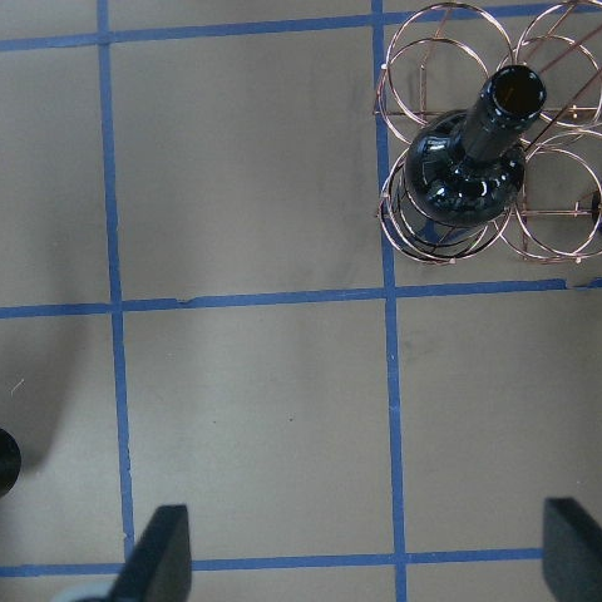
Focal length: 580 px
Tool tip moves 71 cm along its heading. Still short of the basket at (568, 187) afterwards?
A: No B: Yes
A: No
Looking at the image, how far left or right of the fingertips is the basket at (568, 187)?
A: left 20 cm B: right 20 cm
B: right 20 cm
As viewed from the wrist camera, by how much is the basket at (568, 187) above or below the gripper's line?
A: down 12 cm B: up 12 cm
B: up 12 cm
